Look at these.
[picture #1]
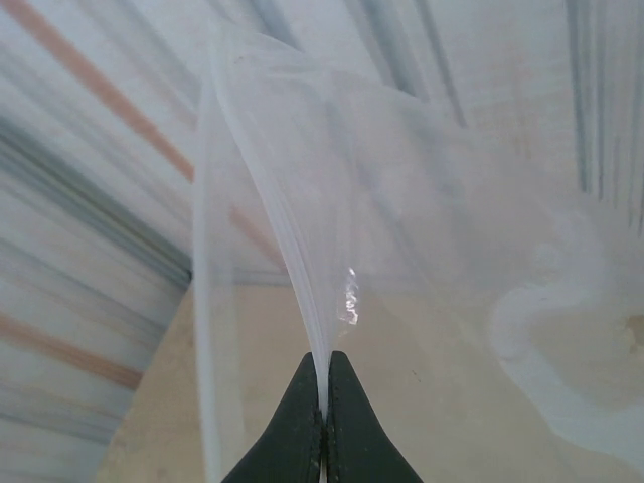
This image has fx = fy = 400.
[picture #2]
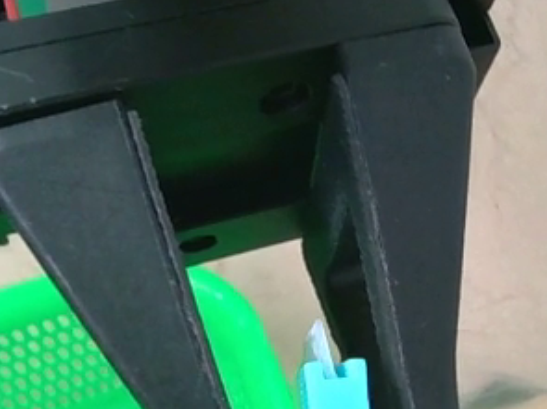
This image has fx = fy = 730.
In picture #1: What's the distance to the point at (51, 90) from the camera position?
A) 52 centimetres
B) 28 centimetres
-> A
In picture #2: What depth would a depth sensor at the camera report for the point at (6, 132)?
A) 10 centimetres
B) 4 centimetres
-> A
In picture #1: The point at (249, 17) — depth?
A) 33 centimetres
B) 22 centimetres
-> A
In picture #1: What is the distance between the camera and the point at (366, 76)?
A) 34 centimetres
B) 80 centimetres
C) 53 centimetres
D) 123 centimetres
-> A
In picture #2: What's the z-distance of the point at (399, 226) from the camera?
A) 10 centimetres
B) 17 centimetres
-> A
